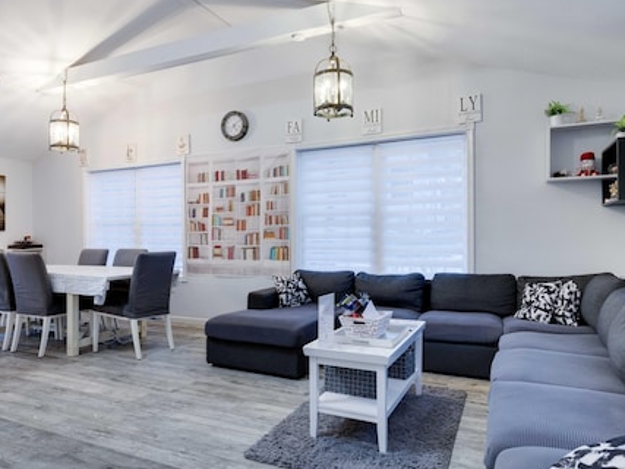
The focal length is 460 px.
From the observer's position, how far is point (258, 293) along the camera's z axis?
14.5ft

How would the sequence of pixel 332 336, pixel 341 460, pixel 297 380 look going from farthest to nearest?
1. pixel 297 380
2. pixel 332 336
3. pixel 341 460

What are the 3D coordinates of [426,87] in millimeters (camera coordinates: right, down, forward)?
(1094, -1435, 4690)

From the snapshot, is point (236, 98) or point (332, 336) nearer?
point (332, 336)

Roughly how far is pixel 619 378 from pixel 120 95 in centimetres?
593

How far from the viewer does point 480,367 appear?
3645 mm

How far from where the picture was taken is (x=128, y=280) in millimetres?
4714

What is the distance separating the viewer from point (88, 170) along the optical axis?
21.1ft

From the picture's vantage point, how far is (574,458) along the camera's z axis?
1.07 meters

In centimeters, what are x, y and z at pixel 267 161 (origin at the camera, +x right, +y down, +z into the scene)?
(-54, -83, 531)

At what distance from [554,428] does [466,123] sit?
11.0 feet

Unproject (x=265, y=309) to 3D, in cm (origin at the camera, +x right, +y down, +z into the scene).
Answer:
(-45, 71, 431)

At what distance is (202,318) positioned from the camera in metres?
5.63

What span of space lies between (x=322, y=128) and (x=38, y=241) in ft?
16.3

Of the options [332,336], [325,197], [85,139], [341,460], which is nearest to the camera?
[341,460]

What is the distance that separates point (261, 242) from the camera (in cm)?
534

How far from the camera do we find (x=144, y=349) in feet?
14.5

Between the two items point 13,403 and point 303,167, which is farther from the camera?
point 303,167

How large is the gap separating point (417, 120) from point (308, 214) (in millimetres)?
1492

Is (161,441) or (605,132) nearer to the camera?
(161,441)

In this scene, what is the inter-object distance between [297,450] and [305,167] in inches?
135

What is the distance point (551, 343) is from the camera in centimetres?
299

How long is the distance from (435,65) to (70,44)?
3.66 m
